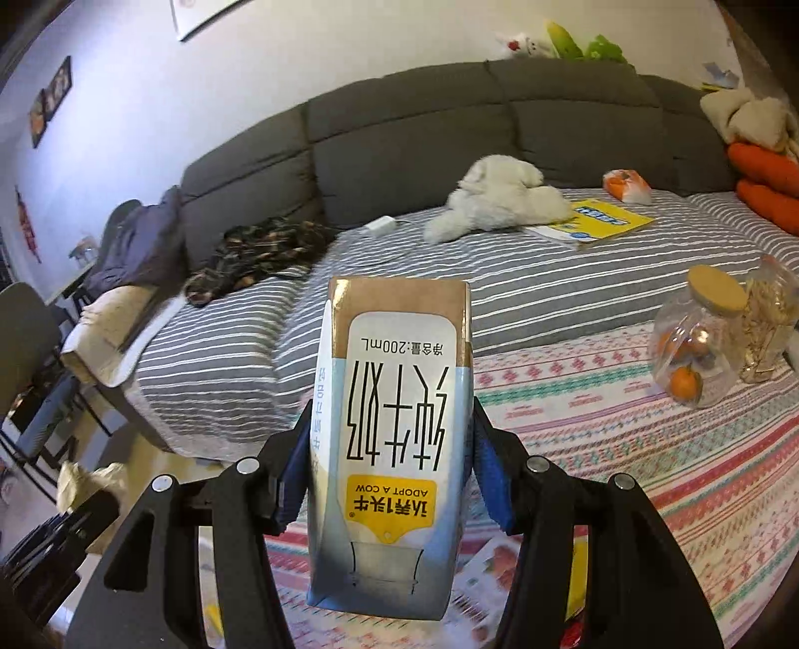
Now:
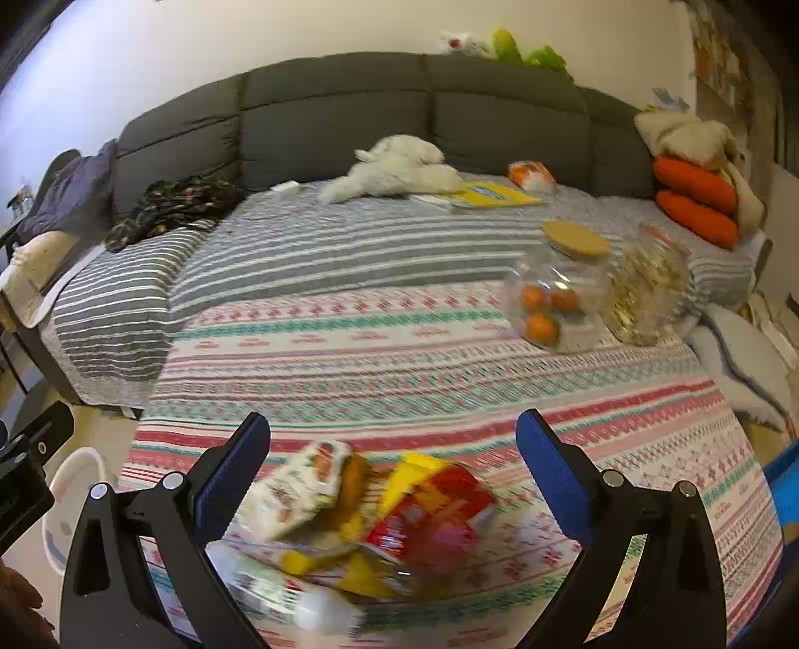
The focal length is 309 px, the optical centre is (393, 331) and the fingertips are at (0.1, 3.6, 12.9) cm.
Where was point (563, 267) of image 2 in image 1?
[710, 324]
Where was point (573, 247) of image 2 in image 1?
[723, 305]
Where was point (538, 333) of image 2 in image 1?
[683, 391]
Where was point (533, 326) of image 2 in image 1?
[678, 384]
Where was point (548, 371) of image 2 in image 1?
[692, 431]
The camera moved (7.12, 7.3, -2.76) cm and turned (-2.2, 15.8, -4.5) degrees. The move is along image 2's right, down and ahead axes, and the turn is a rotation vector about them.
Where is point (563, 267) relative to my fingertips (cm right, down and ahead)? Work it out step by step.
Same point in image 1: (710, 324)
Lens distortion: too large to triangulate
Estimated depth ≈ 28.0 cm
Right of the camera ≈ 17.6 cm
Down from the camera ≈ -6.5 cm
Offset = (right, down, depth) − fingertips = (17.6, -6.5, 28.0) − (0.1, 3.6, 12.9) = (17.5, -10.1, 15.1) cm
Between the fingers? no
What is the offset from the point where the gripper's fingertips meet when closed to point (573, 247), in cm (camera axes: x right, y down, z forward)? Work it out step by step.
Same point in image 1: (723, 305)
Lens distortion: too large to triangulate
Estimated depth ≈ 26.4 cm
Right of the camera ≈ 18.1 cm
Down from the camera ≈ -8.4 cm
Offset = (right, down, depth) − fingertips = (18.1, -8.4, 26.4) − (0.1, 3.6, 12.9) = (18.0, -12.0, 13.5) cm
Between the fingers? no
